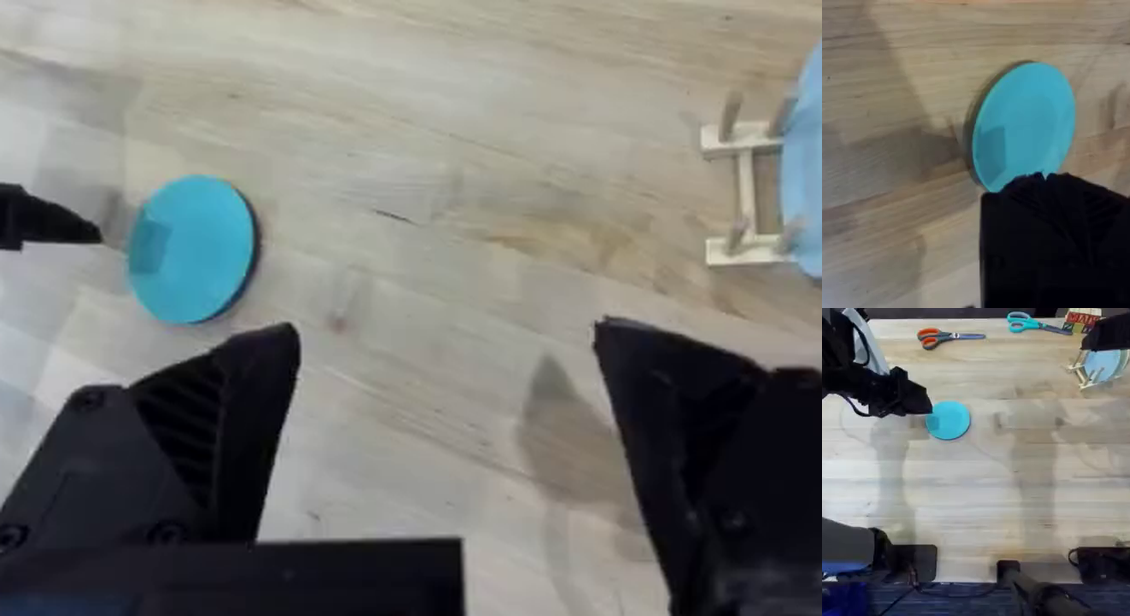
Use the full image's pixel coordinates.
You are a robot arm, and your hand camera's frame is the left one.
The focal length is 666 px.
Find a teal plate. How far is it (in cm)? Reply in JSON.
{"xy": [189, 247], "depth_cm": 51.1}
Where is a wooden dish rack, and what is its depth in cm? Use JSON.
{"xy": [746, 199], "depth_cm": 38.3}
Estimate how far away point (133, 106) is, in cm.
55.8
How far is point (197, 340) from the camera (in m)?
0.50
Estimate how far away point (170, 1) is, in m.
0.56
